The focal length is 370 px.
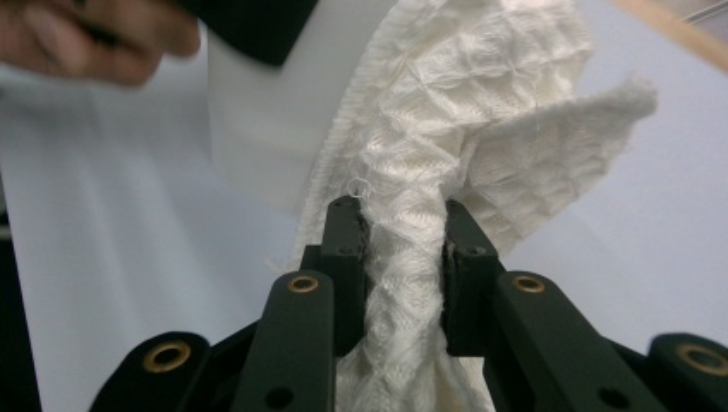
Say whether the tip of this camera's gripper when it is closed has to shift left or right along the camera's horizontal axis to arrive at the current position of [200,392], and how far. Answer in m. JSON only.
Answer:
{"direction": "left", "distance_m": 0.032}

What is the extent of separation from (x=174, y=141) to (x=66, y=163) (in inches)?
2.35

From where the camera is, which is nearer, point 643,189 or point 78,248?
point 78,248

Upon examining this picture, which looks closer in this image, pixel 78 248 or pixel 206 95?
pixel 78 248

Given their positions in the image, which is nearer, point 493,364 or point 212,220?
point 493,364

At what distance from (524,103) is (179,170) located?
7.51 inches

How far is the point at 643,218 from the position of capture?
22.4 cm

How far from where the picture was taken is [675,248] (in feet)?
0.704

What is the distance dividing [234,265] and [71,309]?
75 millimetres

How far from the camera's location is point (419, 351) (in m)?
0.077

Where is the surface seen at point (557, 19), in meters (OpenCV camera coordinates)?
(0.055, -0.053, 0.105)

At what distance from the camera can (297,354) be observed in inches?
2.12

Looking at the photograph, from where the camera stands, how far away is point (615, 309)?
191 mm

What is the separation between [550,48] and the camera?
10.6 cm

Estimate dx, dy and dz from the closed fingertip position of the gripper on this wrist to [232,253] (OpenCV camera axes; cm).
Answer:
(-7.7, 1.8, 8.1)

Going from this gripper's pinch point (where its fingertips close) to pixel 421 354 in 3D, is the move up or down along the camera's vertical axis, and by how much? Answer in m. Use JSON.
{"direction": "down", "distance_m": 0.024}

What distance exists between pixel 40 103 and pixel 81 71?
12.9 centimetres

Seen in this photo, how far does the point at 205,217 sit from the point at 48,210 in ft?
0.270

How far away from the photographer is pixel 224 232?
20.0 cm

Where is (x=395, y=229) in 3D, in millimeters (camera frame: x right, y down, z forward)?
(7, 5, 86)

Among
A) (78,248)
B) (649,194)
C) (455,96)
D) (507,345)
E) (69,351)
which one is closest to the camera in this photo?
(507,345)

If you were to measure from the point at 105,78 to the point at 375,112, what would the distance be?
127 mm

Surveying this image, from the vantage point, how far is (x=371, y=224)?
0.091m

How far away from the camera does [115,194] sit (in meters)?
0.207

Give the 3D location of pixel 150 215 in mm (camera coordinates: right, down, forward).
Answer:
(-116, 5, 202)

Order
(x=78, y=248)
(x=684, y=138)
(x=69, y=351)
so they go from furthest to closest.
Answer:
(x=684, y=138), (x=78, y=248), (x=69, y=351)

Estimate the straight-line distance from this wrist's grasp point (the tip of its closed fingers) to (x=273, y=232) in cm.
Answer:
10.6
